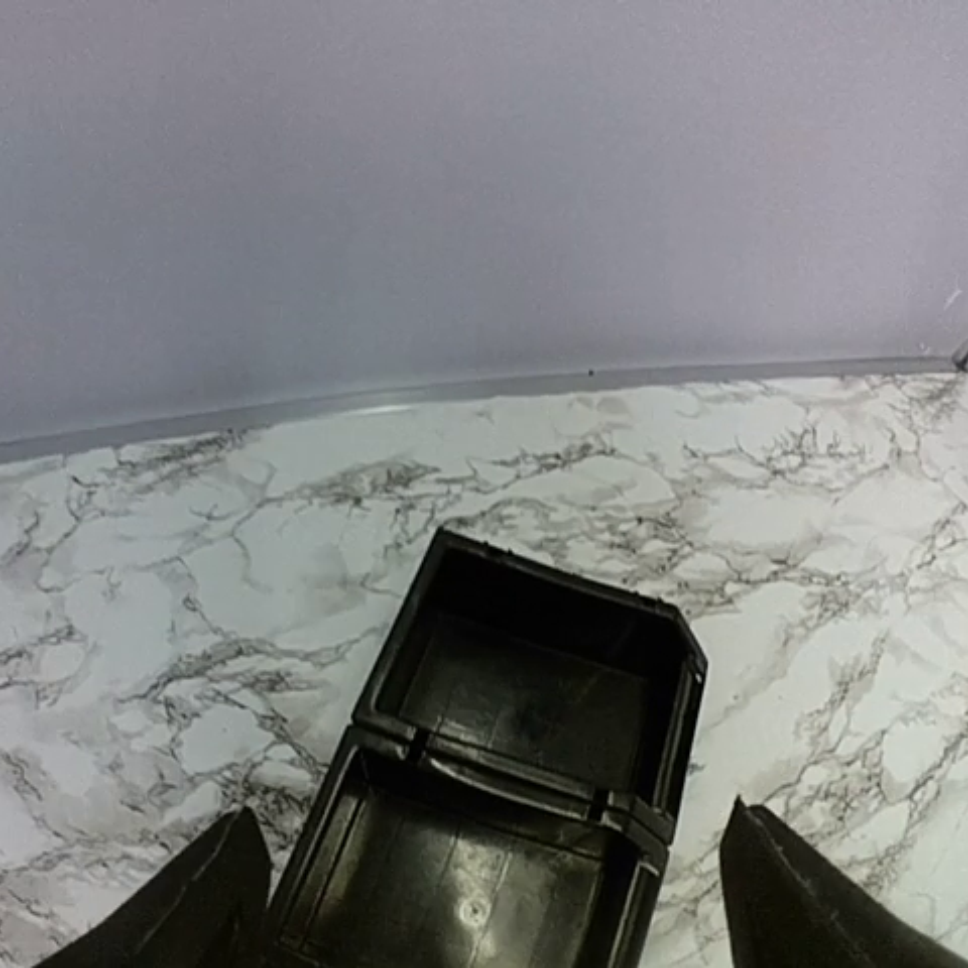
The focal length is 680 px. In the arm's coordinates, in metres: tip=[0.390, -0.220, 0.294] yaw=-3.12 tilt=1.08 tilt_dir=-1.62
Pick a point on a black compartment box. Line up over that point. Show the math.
Black compartment box: pixel (537, 674)
Going straight down, the gripper lands at: (427, 912)
Error right in the image ≈ 0.064 m
Error up in the image ≈ 0.146 m
Image right, in the arm's axes = (cos(yaw), sin(yaw)) = (cos(-3.12), sin(-3.12)) = (-1.000, -0.022)
Image up, in the arm's axes = (-sin(yaw), cos(yaw)) = (0.022, -1.000)
Move = error right × image right + error up × image up = 0.064 × (-1.000, -0.022) + 0.146 × (0.022, -1.000) = (-0.061, -0.147) m
New position = tip + move = (0.390, -0.220) + (-0.061, -0.147) = (0.329, -0.367) m
Length of the move = √((-0.061)² + (-0.147)²) = 0.159 m
Lined up already (within 0.02 m)? 0.159 ≥ 0.02, so no
